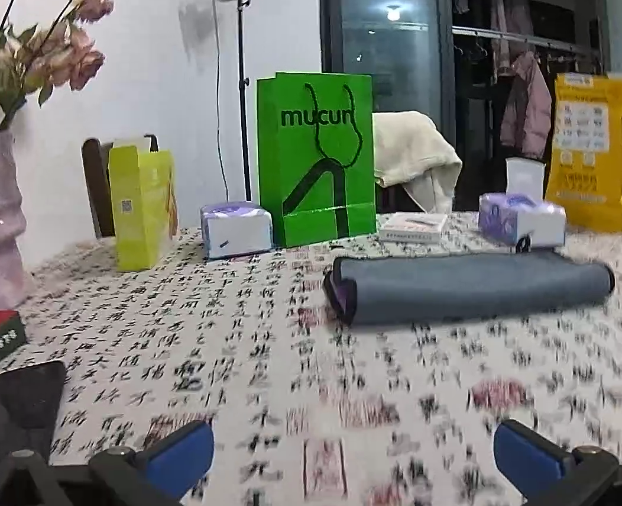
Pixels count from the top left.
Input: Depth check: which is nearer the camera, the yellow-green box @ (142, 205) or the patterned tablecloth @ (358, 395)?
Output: The patterned tablecloth.
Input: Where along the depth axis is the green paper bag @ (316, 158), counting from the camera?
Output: 66.9 centimeters.
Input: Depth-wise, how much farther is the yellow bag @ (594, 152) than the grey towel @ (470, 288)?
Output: 31.3 centimeters.
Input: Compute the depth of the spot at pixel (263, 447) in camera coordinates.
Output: 23.3 centimeters.
